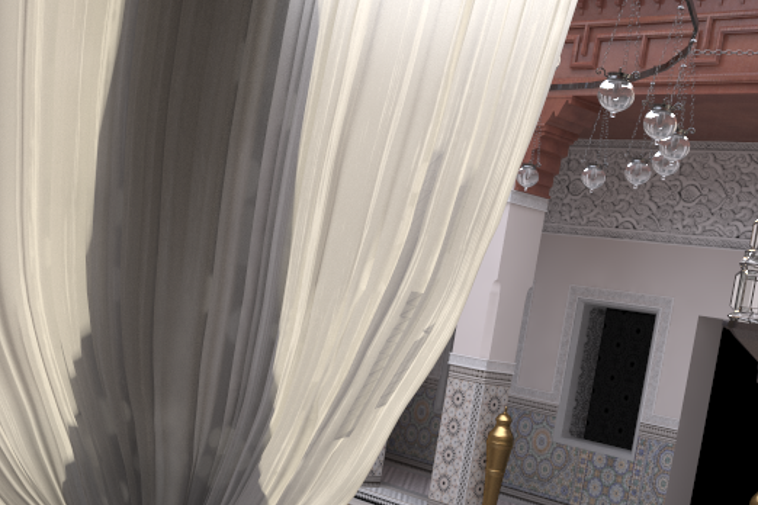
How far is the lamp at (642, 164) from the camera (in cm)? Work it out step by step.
Opposite edges: (644, 96), (646, 185)
Physical size ≈ 27.1 cm
Size in pixels = √((646 - 644)² + (185 - 96)²) = 89 px
Focal length ≈ 1290 px
Depth = focal length × physical size / size in pixels = 1290 × 27.1 / 89 = 392.8 cm
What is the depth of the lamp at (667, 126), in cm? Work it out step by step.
Opposite edges: (680, 62), (680, 168)
Physical size ≈ 29.7 cm
Size in pixels = 168 - 62 = 106 px
Depth = focal length × physical size / size in pixels = 1290 × 29.7 / 106 = 361.4 cm
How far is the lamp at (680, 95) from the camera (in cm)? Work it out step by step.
Opposite edges: (692, 39), (675, 164)
Physical size ≈ 32.5 cm
Size in pixels = √((692 - 675)² + (164 - 39)²) = 126 px
Depth = focal length × physical size / size in pixels = 1290 × 32.5 / 126 = 332.7 cm
